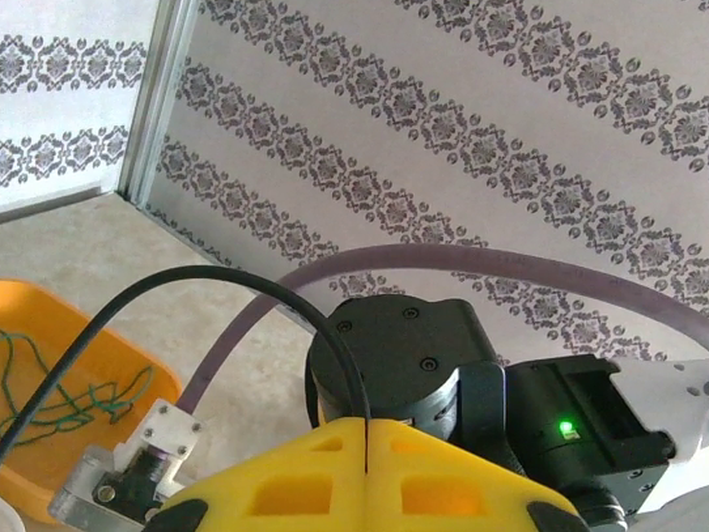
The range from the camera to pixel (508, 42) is 0.586 m.
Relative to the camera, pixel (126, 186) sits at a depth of 0.867 m.
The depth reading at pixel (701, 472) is 0.241 m.
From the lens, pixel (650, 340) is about 0.641 m away.
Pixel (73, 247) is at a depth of 0.692 m.
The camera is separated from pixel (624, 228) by 0.608 m.
